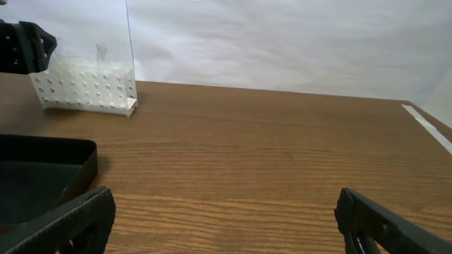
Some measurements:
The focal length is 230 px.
<question>how much left or right till im lined up with the black tray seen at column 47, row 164
Answer in centimeters.</question>
<answer>left: 26.3</answer>
<question>What forward distance along the gripper's pointing direction separates the fingertips from the black tray? Answer in centimeters.</question>
<answer>19.2</answer>
